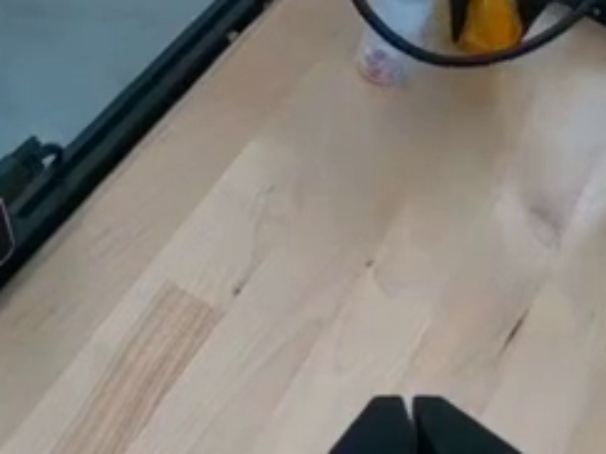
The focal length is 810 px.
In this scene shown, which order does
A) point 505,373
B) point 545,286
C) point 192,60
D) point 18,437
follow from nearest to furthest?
1. point 18,437
2. point 505,373
3. point 545,286
4. point 192,60

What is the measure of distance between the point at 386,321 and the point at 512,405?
0.08 m

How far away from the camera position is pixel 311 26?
0.55 metres

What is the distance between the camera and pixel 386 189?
48.0 cm

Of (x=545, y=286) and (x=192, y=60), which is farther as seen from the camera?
(x=192, y=60)

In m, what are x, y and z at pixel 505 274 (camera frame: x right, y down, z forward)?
(0.117, 0.028, 0.461)

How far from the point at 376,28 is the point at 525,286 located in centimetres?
18.7

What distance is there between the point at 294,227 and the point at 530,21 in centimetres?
22.1

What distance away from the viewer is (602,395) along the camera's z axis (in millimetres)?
428

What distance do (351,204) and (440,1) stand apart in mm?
200

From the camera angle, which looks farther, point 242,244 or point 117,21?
point 117,21

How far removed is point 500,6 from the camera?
0.52 m

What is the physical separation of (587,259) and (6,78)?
51.75 inches

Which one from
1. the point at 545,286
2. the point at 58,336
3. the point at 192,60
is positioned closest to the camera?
the point at 58,336

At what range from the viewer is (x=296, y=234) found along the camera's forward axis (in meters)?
0.45

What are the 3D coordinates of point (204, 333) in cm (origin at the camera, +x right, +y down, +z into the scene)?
(-4.9, 5.4, 40.3)

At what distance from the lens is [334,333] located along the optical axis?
417mm

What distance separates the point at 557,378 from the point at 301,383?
0.14 meters

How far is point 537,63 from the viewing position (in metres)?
0.57

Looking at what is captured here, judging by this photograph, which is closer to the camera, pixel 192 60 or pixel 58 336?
pixel 58 336

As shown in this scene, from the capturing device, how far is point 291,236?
0.45 m

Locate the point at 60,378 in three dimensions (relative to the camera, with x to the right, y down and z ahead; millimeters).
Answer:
(-114, 72, 377)

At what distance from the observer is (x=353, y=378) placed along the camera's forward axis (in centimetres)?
40.5
